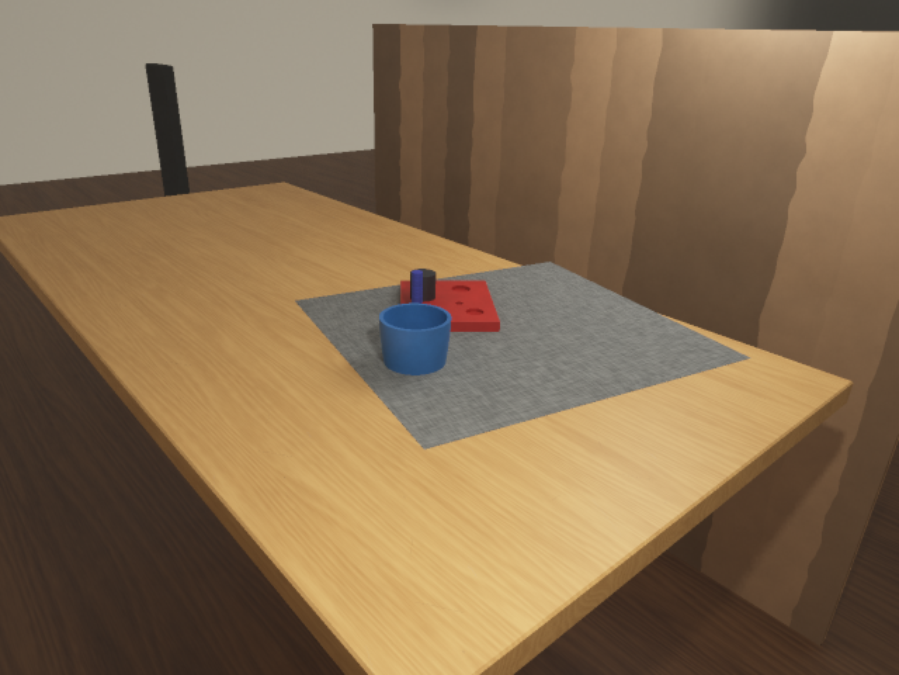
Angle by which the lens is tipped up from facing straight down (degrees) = 65
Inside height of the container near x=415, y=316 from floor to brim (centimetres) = 5.1
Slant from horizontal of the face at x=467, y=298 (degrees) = 4
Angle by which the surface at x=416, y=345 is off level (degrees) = 86
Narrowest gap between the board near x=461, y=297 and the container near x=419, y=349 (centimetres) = 4.3
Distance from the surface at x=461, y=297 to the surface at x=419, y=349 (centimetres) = 21.6
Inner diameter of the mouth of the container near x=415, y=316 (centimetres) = 7.2
